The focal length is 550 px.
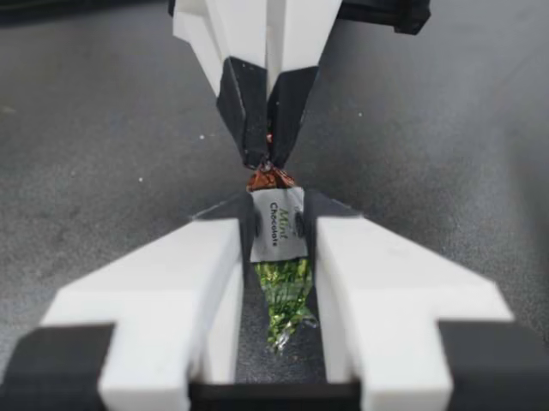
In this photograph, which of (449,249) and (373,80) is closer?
(449,249)

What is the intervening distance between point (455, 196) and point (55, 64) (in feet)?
1.229

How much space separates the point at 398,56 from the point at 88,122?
261 mm

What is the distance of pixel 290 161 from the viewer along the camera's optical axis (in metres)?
0.404

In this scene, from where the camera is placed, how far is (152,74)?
478 millimetres

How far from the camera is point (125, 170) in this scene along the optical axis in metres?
0.421

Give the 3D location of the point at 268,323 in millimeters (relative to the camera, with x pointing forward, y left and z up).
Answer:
(335, 2, -67)

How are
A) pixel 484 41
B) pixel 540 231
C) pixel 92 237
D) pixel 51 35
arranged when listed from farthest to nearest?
pixel 51 35 > pixel 484 41 > pixel 92 237 > pixel 540 231

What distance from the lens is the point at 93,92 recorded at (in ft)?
1.561

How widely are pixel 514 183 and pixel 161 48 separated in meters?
0.320

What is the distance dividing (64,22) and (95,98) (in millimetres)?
122

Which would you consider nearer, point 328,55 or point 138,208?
point 138,208

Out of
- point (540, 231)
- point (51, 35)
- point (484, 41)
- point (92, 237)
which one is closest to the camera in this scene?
point (540, 231)

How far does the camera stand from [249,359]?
0.324 m

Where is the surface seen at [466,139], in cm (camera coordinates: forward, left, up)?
(39.1, -13.9, 5.3)

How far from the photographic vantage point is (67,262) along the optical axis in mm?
382

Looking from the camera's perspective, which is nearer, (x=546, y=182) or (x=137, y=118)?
(x=546, y=182)

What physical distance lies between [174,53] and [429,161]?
24.7 cm

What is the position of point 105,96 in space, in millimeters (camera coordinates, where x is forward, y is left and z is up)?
(471, 144, 101)

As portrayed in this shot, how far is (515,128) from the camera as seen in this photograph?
0.390 metres

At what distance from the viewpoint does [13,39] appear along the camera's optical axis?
536 mm

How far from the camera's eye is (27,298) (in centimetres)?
37.1

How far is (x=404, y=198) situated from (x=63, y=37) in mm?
366
